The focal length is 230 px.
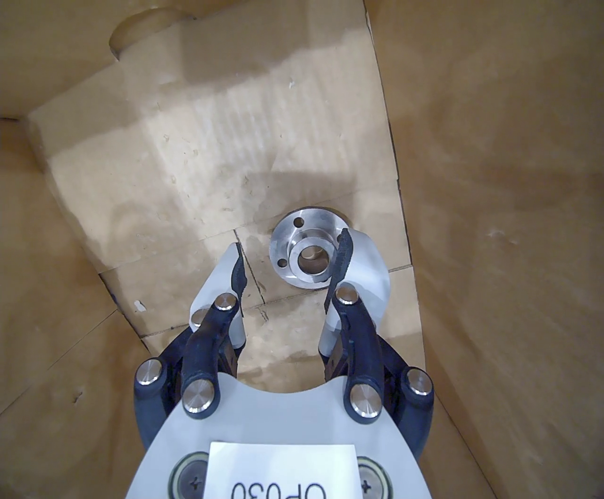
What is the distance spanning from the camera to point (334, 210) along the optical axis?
51.1cm

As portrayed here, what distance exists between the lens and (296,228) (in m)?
0.500

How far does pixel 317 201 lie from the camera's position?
504mm

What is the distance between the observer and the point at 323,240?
1.579ft
